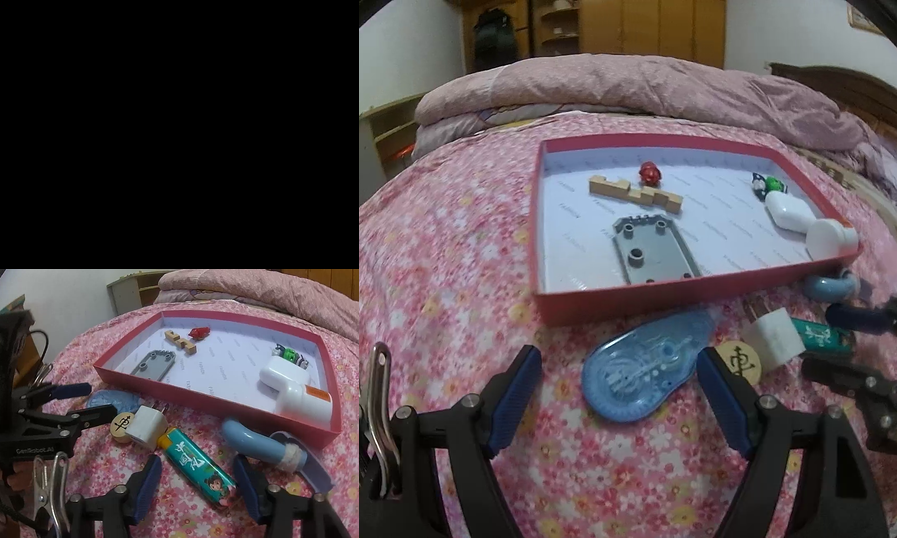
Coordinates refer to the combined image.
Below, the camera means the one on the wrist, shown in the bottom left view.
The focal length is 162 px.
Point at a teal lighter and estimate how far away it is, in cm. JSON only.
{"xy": [198, 465], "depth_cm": 11.5}
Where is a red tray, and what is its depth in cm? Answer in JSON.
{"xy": [172, 394], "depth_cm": 14.5}
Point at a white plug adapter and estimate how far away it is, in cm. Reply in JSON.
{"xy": [148, 427], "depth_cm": 12.3}
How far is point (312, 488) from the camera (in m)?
0.098
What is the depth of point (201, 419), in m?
0.147
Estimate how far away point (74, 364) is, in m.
0.214
